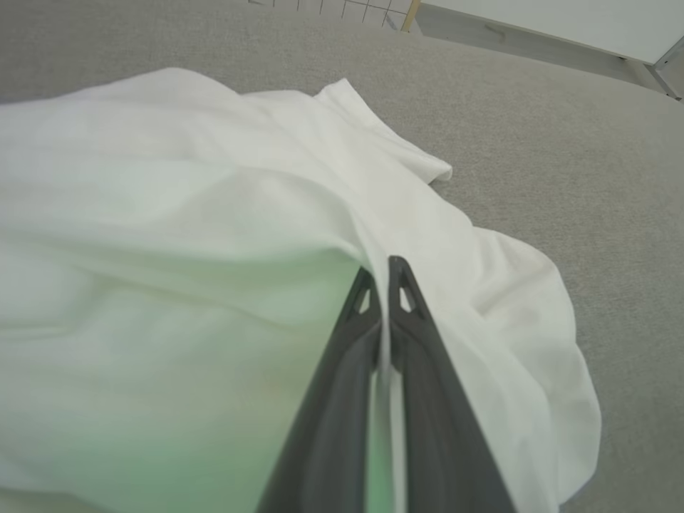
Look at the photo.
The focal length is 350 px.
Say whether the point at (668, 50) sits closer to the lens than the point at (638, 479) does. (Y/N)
N
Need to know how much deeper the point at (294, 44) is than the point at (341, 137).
7 cm
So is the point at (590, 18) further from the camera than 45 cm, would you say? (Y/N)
Y
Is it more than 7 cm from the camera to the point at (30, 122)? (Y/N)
Y
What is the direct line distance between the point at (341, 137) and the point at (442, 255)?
9 cm
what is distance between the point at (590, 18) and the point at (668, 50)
43 cm
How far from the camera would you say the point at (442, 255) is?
19 cm
